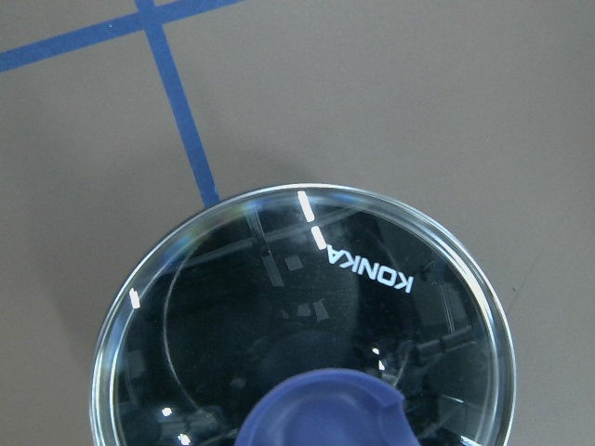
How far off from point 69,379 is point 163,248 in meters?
0.118

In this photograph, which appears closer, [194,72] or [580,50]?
[194,72]

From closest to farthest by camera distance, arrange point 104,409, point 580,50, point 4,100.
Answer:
point 104,409 < point 4,100 < point 580,50

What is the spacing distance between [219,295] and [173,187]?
0.072 metres

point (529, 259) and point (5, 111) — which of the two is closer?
point (5, 111)

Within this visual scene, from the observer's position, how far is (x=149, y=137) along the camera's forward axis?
24.5 cm

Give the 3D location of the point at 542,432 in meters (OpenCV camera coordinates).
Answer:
(0.164, 0.139, 0.287)

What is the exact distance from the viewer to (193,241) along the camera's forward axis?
0.681 feet

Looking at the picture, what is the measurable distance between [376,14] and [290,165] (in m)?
0.102

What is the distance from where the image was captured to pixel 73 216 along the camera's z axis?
0.244 m

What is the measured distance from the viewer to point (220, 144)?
24.9cm

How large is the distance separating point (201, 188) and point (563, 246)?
231 mm

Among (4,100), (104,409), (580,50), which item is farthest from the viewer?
(580,50)

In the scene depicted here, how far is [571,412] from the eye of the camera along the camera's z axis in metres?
0.288

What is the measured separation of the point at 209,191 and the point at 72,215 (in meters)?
0.078

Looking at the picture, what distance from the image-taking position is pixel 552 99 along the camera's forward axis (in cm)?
26.8

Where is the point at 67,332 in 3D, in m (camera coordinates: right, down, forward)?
(-0.133, 0.062, 0.249)

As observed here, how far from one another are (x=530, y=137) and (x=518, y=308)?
109 millimetres

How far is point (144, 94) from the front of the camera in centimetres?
24.3

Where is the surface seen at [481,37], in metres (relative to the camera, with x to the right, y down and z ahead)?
(0.111, -0.113, 0.260)

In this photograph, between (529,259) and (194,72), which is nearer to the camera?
(194,72)

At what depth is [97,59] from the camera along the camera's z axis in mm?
238

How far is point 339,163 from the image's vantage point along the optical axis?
0.844 ft
